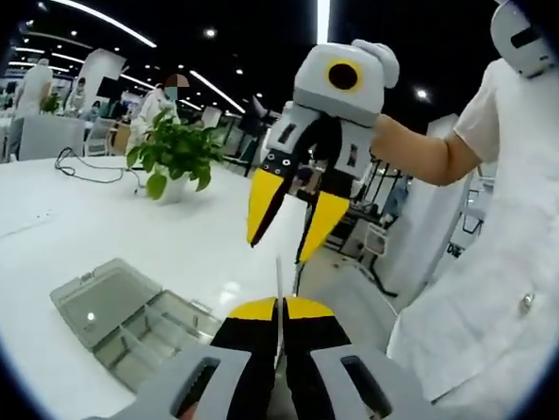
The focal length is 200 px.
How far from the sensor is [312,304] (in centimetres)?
9.4

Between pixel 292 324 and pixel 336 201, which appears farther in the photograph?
pixel 336 201

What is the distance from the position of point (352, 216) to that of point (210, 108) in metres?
4.699

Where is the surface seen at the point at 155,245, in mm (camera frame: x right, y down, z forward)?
(-288, 83, 391)

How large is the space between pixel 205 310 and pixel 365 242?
104.87 inches

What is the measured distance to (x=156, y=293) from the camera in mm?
239

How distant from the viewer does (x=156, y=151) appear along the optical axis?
21.31 inches

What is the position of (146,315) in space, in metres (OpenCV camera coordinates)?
(-0.179, 0.143, 0.196)

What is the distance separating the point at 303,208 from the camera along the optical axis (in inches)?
60.61

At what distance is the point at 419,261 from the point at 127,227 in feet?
7.763

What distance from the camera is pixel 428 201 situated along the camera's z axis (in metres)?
1.905

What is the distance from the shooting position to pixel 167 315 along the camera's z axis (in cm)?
24.1

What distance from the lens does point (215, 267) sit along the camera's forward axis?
42.4 cm

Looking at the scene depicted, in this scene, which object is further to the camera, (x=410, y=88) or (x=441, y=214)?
(x=410, y=88)

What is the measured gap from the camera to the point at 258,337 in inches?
2.68

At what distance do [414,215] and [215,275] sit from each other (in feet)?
8.284

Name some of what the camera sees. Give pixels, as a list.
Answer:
- divider [278,284]

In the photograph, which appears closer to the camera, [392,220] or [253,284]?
[253,284]
